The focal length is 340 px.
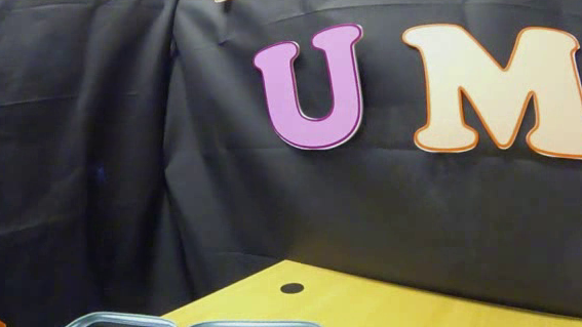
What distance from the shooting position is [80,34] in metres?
0.893

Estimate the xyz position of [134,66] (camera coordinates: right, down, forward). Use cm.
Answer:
(-54.0, -42.8, 104.7)

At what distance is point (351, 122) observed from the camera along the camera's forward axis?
0.740m

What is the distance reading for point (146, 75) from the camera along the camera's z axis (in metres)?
1.080

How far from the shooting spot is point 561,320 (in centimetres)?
43.5

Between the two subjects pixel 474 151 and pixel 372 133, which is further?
pixel 372 133

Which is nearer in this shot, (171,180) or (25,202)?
(25,202)

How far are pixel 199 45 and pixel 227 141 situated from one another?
1.529ft

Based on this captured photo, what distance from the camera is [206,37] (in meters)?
1.101

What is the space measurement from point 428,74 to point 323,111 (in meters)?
0.268

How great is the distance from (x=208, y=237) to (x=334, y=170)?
51.8cm

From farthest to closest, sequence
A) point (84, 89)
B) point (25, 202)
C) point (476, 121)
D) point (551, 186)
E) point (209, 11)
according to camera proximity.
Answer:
point (209, 11) > point (84, 89) > point (25, 202) > point (476, 121) > point (551, 186)

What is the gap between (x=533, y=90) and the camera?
50.9cm

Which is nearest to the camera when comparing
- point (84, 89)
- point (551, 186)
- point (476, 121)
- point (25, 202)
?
point (551, 186)

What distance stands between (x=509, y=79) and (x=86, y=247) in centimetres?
117.4

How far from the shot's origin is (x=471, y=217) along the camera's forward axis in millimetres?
583

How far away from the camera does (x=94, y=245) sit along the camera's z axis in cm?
84.8

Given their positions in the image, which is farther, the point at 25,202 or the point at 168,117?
the point at 168,117

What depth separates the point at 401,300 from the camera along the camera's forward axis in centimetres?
61.8

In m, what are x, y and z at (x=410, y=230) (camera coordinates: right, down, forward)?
(0.258, 0.154, 0.665)

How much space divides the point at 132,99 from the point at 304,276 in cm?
85.8

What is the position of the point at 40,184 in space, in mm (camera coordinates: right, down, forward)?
(-716, 8, 755)

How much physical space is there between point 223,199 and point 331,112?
470 mm
